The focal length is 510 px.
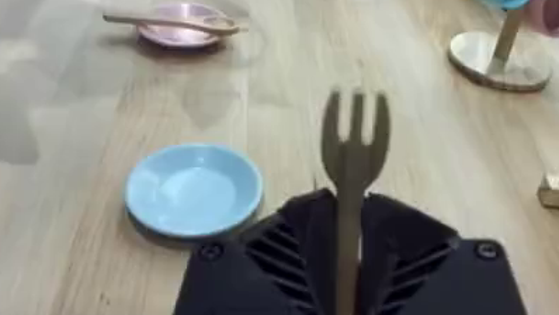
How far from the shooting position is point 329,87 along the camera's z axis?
17.10 inches

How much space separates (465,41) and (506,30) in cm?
5.5

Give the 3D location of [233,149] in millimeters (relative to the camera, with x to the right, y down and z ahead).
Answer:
(-29, -5, 340)

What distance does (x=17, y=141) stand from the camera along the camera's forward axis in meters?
0.35

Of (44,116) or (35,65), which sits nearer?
(44,116)

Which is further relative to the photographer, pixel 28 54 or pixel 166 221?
pixel 28 54

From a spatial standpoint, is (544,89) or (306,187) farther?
(544,89)

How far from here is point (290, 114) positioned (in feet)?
1.31

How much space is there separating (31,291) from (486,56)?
16.41 inches

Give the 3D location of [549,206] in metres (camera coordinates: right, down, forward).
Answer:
(0.184, 0.033, 0.330)

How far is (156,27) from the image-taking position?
0.47m

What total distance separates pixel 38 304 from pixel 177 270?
65mm

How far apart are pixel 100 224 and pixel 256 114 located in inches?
5.70

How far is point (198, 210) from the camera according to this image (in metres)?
0.31

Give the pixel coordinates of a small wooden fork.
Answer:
(351,182)

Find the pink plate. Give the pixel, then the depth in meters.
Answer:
[177,35], 0.473 meters

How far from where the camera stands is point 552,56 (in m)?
0.51

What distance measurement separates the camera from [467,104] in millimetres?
428

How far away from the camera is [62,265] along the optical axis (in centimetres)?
27.7
